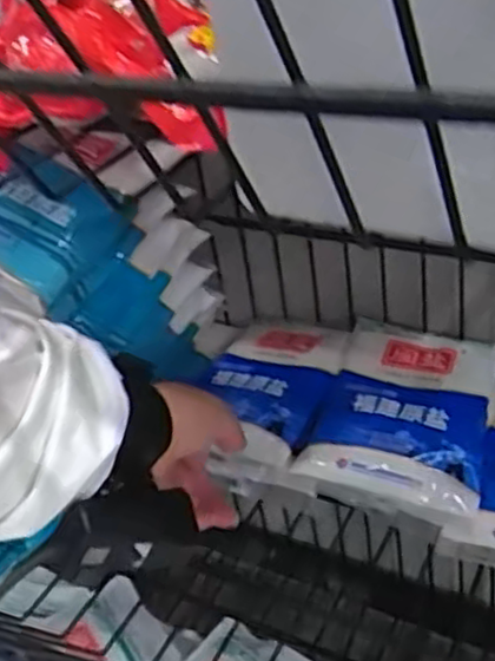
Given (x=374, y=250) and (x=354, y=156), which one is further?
(x=374, y=250)

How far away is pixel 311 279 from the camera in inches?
25.59

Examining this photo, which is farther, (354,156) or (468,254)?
(468,254)

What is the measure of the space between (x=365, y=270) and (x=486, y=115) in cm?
45.9

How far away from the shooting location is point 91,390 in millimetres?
379

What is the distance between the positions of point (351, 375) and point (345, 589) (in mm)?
324

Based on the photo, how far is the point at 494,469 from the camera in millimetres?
515

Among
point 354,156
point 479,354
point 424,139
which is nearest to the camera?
point 424,139

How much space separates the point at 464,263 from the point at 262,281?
18.1cm

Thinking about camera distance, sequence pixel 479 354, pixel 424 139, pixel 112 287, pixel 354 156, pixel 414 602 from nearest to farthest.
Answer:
pixel 424 139, pixel 354 156, pixel 112 287, pixel 479 354, pixel 414 602

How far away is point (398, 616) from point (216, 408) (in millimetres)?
427

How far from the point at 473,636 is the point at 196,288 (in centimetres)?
42.1

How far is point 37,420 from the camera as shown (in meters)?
0.346

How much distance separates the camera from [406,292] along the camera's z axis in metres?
0.611

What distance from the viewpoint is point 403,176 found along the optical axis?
19.8cm

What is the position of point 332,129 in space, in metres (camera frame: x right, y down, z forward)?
(0.020, -0.047, 0.186)

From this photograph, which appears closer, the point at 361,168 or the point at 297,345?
the point at 361,168

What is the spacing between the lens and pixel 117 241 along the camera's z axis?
51.7 centimetres

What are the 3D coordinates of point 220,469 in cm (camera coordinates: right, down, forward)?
(-1.8, 9.5, 56.9)

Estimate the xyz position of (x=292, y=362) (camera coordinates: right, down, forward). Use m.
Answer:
(0.035, 0.024, 0.612)

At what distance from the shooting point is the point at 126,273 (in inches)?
20.95

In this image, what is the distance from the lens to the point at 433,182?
7.71 inches

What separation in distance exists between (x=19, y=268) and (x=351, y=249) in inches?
9.58
